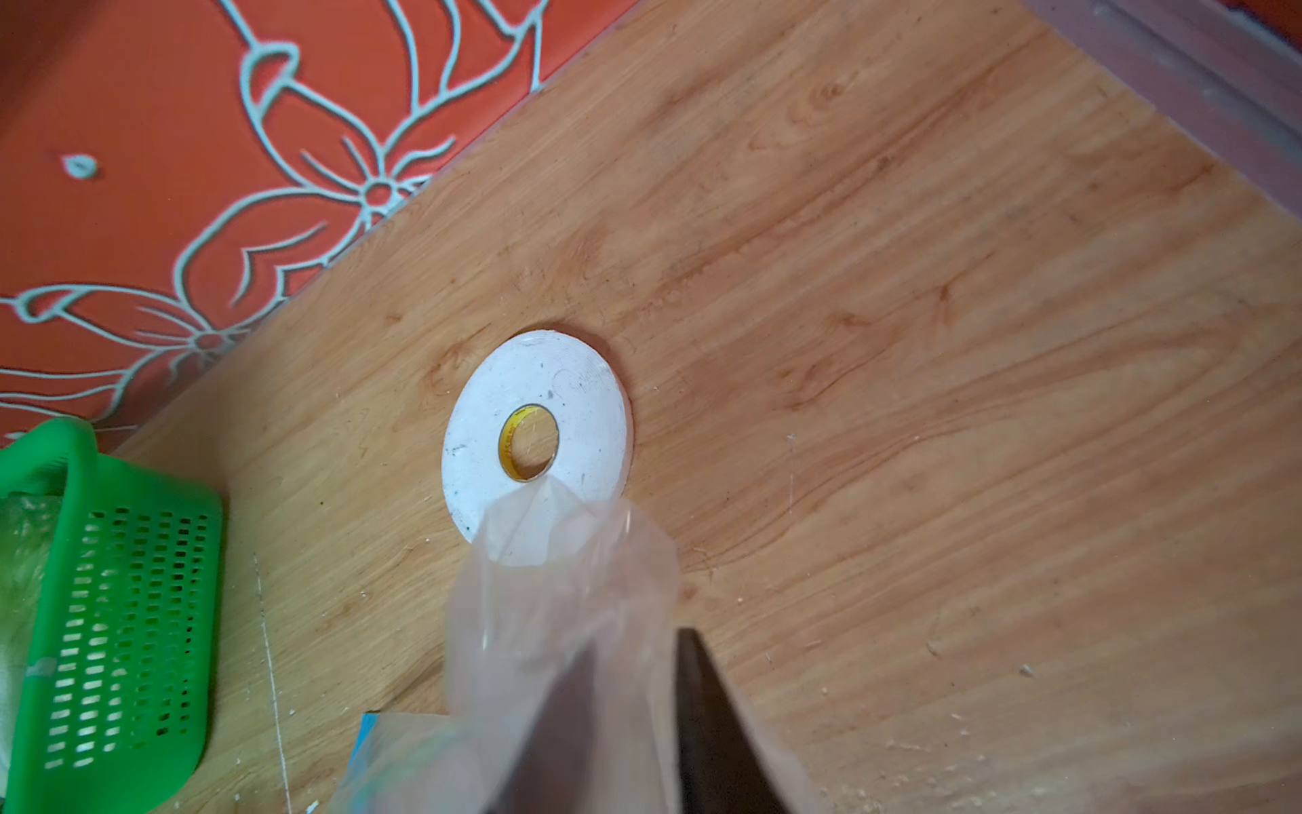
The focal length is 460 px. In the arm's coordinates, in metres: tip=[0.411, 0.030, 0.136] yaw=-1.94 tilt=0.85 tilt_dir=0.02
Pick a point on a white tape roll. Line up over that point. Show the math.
White tape roll: at (544, 368)
Spot straight below the gripper: (747, 601)
Gap right in the image ≈ -0.107 m
Gap up in the image ≈ 0.113 m
Image right, in the arm's axes = (cos(yaw), sin(yaw)) = (cos(-1.94), sin(-1.94)) = (-0.361, -0.933)
Image up, in the arm's axes = (-sin(yaw), cos(yaw)) = (0.933, -0.361)
Move = gap right × image right + gap up × image up = -0.107 × (-0.361, -0.933) + 0.113 × (0.933, -0.361) = (0.144, 0.059) m
Goal = tip + move = (0.411, 0.030) + (0.144, 0.059) = (0.555, 0.089) m
Distance to move = √(0.144² + 0.059²) = 0.156 m
Lined up to begin with (within 0.02 m)? 0.156 ≥ 0.02, so no
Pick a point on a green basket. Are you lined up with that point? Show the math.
Green basket: at (110, 736)
Spot straight below the gripper: (747, 601)
Gap right in the image ≈ -0.362 m
Gap up in the image ≈ -0.080 m
Image right, in the arm's axes = (cos(yaw), sin(yaw)) = (cos(-1.94), sin(-1.94)) = (-0.361, -0.933)
Image up, in the arm's axes = (-sin(yaw), cos(yaw)) = (0.933, -0.361)
Move = gap right × image right + gap up × image up = -0.362 × (-0.361, -0.933) + (-0.080) × (0.933, -0.361) = (0.056, 0.367) m
Goal = tip + move = (0.411, 0.030) + (0.056, 0.367) = (0.467, 0.397) m
Distance to move = √(0.056² + 0.367²) = 0.371 m
Lined up (within 0.02 m)? 0.371 ≥ 0.02, so no
